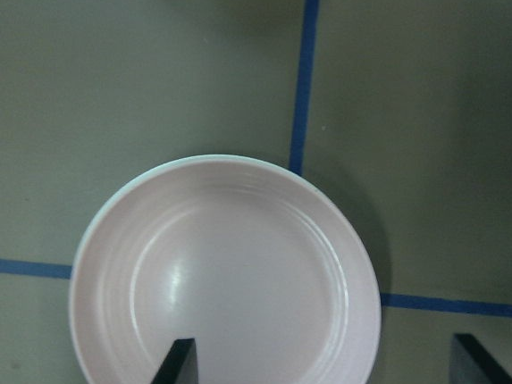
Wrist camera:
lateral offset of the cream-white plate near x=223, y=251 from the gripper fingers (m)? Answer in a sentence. Measured left/right from the fingertips, the cream-white plate near x=223, y=251 sits 0.060 m to the left.
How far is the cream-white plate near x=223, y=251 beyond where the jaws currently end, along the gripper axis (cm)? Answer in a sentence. Along the gripper's pointing direction, the cream-white plate near x=223, y=251 lies ahead of the fingertips by 13.7 cm.
